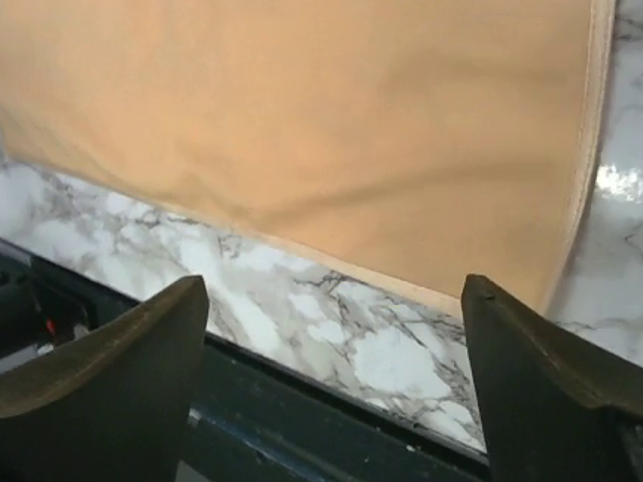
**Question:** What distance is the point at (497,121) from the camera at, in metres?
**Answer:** Its depth is about 0.218 metres.

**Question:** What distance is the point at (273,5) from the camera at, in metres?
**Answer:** Its depth is about 0.272 metres.

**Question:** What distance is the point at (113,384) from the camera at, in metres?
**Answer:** Its depth is about 0.096 metres.

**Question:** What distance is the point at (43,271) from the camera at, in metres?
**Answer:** Its depth is about 0.548 metres.

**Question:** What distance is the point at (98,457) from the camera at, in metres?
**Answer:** Its depth is about 0.091 metres.

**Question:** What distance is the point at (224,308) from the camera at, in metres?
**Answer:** Its depth is about 0.381 metres.

